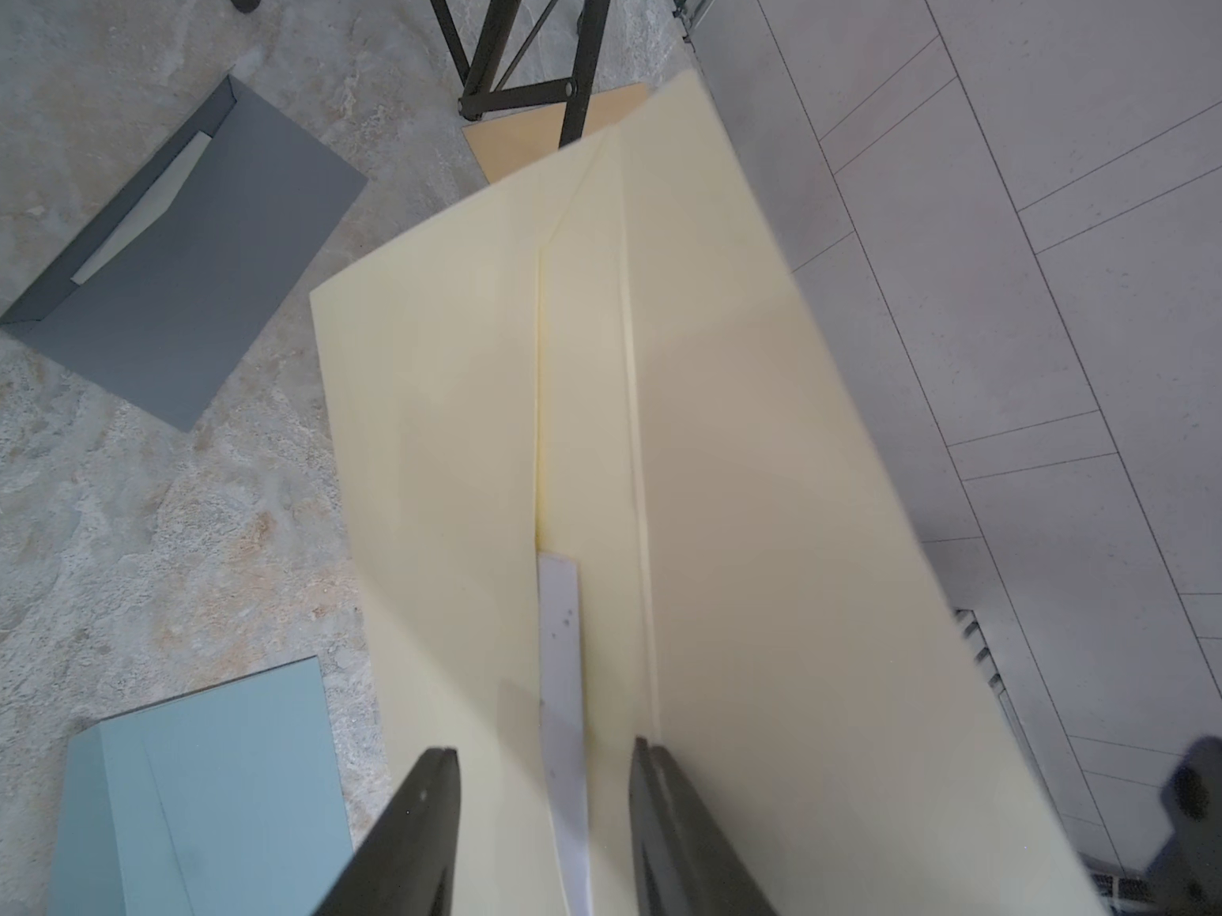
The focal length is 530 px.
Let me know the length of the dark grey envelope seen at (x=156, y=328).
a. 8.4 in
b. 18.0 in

a

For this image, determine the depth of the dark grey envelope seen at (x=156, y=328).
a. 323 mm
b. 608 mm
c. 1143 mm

a

